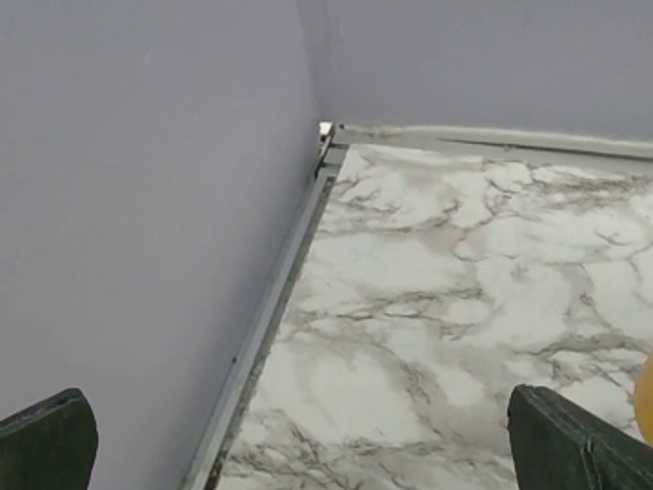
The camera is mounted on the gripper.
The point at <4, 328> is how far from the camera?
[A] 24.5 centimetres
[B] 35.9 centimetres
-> [B] 35.9 centimetres
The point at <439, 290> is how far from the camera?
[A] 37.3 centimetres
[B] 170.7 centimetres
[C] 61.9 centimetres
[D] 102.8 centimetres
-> [C] 61.9 centimetres
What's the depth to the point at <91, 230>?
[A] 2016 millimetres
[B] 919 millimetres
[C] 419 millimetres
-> [C] 419 millimetres
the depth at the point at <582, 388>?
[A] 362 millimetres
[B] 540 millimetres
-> [B] 540 millimetres
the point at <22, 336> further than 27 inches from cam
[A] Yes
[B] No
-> [B] No
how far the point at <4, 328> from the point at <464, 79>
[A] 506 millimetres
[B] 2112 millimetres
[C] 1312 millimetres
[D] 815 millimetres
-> [A] 506 millimetres
